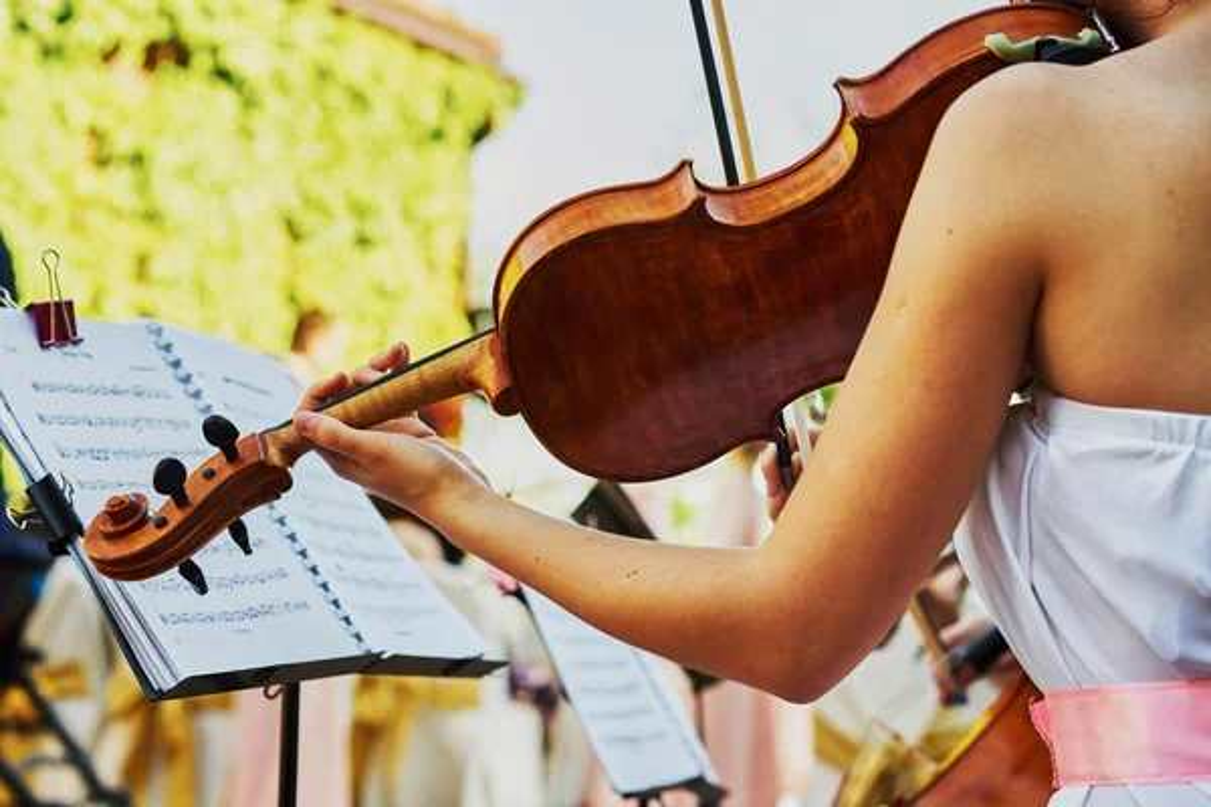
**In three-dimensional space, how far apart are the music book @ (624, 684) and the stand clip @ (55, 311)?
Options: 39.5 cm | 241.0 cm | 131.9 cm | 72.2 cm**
72.2 cm

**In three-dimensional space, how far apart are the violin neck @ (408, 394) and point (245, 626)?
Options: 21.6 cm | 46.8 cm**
21.6 cm

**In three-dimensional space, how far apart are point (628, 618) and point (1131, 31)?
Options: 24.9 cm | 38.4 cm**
38.4 cm

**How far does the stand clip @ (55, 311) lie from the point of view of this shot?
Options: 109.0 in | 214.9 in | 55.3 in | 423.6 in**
55.3 in

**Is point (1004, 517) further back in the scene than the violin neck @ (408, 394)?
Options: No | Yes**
No

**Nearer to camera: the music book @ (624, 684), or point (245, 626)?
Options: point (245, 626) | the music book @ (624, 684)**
point (245, 626)

